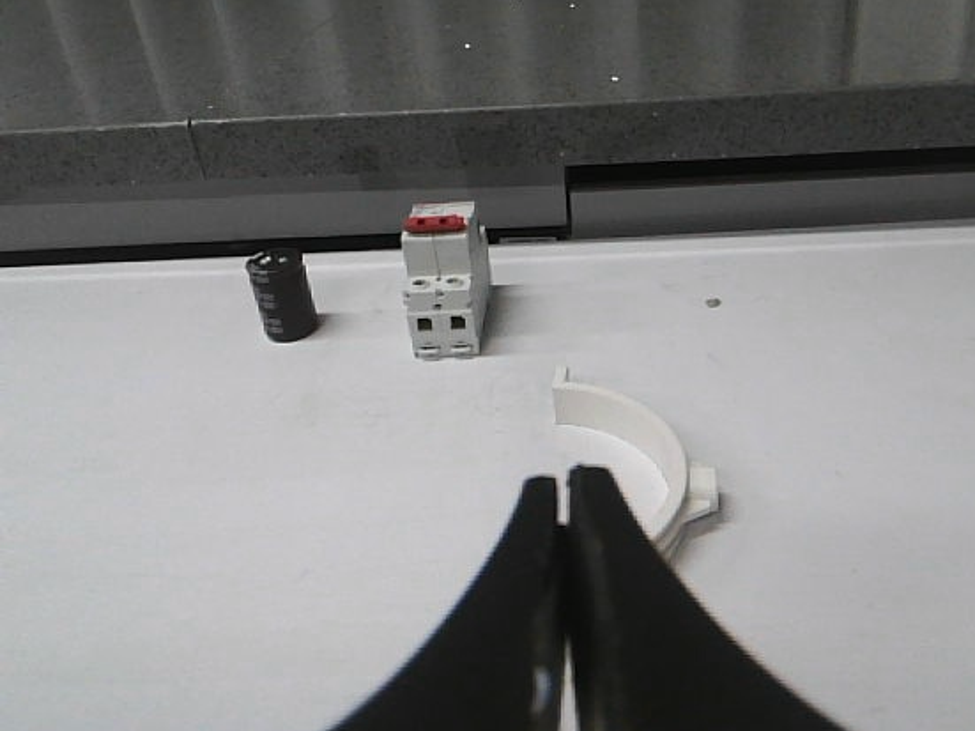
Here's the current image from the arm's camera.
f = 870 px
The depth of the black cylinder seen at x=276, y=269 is 467 mm.
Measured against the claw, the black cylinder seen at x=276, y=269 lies left.
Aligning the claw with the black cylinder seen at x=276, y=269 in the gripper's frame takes 157 mm left and 77 mm down.
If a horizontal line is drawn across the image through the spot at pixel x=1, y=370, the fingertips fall below it.
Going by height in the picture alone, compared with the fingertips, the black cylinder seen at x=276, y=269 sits higher.
